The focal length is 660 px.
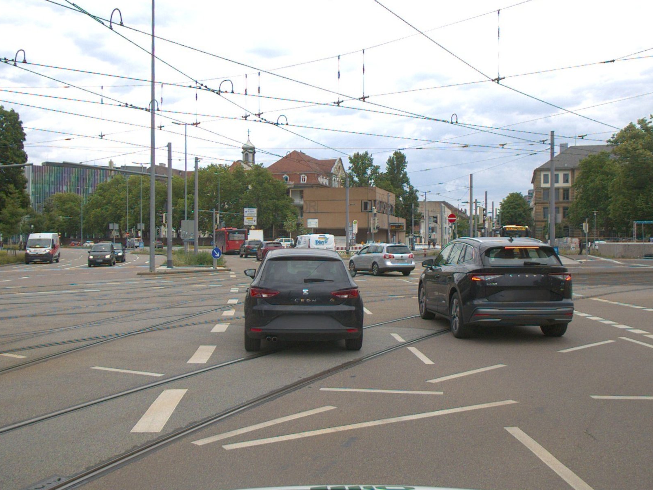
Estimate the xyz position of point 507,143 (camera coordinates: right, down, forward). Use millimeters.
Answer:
(7675, -4097, 27960)

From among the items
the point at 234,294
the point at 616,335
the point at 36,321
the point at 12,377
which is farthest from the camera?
the point at 234,294

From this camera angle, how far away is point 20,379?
7444 millimetres

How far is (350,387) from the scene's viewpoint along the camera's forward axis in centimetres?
710

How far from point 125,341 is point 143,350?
118cm

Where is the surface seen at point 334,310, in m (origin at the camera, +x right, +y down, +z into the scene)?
(0.10, 0.81, 8.66)

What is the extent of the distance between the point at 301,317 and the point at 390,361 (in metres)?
1.28

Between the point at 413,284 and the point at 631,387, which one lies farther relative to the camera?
the point at 413,284

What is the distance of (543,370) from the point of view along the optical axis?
7.88 m

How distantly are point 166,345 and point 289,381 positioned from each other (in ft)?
10.0

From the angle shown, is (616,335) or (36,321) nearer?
(616,335)

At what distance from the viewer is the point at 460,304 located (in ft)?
36.1

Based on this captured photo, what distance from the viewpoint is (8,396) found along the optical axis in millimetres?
6677

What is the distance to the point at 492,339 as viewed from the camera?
10.4 metres

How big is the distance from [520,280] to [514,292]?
194 millimetres

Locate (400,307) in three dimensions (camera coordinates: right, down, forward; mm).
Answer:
(1776, 1420, 15826)

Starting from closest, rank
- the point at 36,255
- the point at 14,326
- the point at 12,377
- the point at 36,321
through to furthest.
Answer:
the point at 12,377 < the point at 14,326 < the point at 36,321 < the point at 36,255

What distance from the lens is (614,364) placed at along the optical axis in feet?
27.3

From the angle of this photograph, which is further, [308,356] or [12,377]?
[308,356]

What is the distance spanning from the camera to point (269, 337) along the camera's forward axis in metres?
9.24

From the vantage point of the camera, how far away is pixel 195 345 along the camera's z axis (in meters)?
9.98

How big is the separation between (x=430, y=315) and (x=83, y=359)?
6874mm

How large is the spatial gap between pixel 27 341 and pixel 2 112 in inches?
2847
